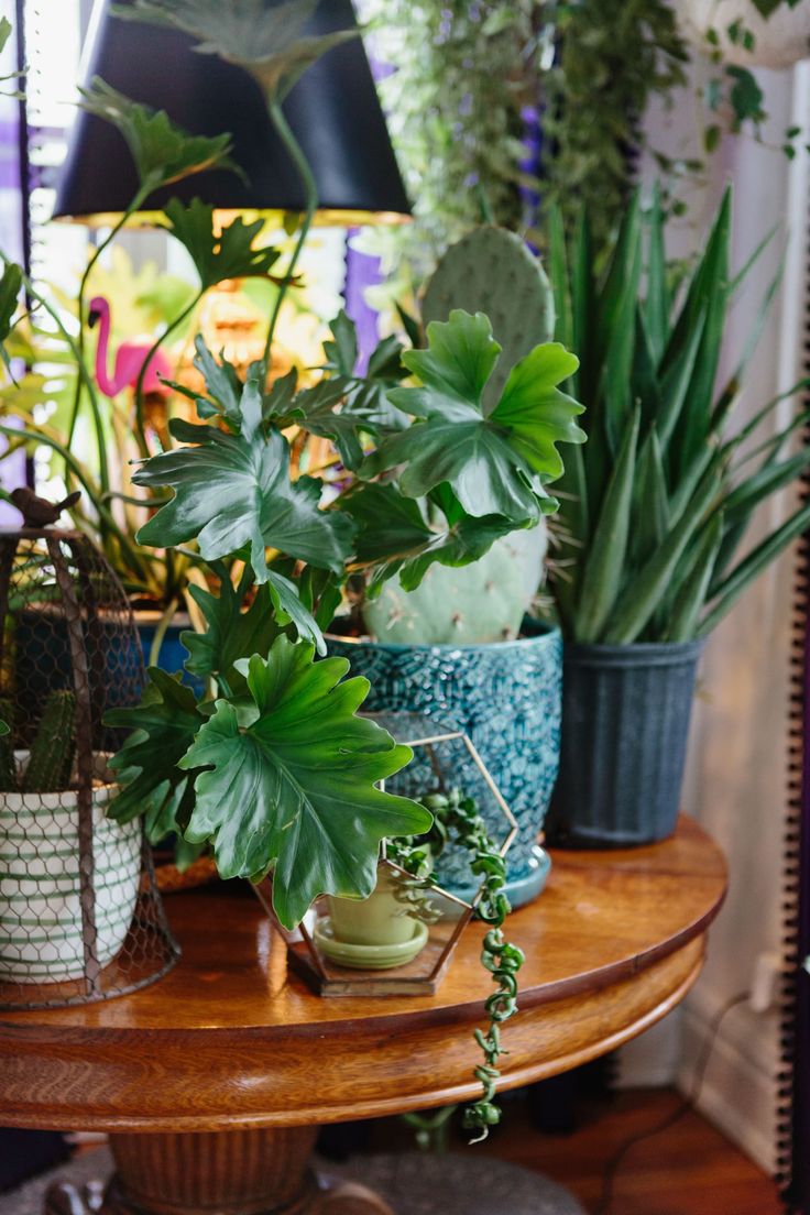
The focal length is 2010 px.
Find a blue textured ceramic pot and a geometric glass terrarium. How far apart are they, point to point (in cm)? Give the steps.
Blue textured ceramic pot: pixel (485, 714), depth ≈ 148.1 cm
Geometric glass terrarium: pixel (405, 895), depth ≈ 136.0 cm
Difference in the image plane ≈ 13.0 cm
Depth difference = 148.1 - 136.0 = 12.1 cm
Total distance = sqrt(difference in the image plane^2 + depth difference^2) = sqrt(13.0^2 + 12.1^2) = 17.8 cm
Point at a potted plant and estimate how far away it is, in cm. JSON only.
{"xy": [494, 589], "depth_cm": 152.7}
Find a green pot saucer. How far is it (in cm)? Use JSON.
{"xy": [368, 951], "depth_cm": 138.0}
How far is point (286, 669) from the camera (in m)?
1.25
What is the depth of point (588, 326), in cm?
179.0
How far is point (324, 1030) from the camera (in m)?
1.32
